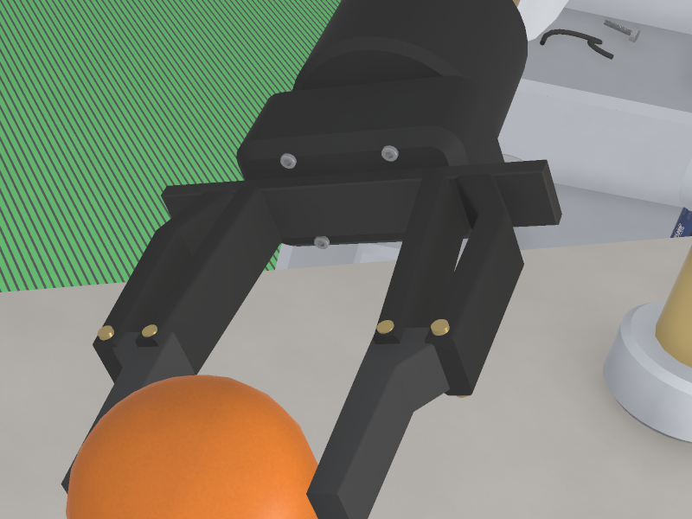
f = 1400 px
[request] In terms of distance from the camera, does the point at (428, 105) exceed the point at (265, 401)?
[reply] yes
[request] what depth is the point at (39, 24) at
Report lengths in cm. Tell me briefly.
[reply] It's 285.7 centimetres away.
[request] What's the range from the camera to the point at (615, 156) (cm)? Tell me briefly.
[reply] 214.7 centimetres or so.
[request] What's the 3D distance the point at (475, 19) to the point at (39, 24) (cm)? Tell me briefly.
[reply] I get 252.6 centimetres.
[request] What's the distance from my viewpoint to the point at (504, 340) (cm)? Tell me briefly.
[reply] About 73.5 centimetres from the camera.
